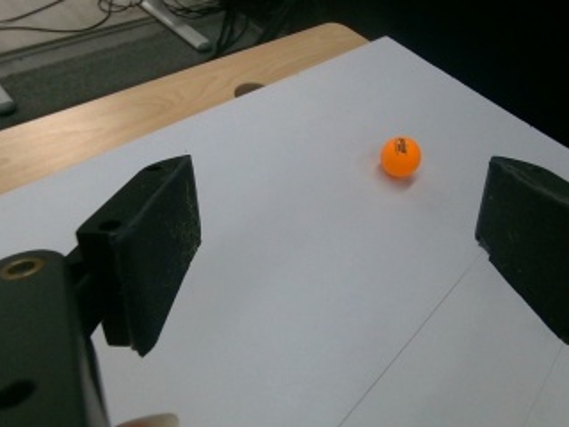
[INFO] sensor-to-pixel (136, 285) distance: 7.6 centimeters.
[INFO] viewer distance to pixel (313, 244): 32.9 centimeters.
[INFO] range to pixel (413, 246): 34.0 centimeters.
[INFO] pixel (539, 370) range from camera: 28.0 centimeters.
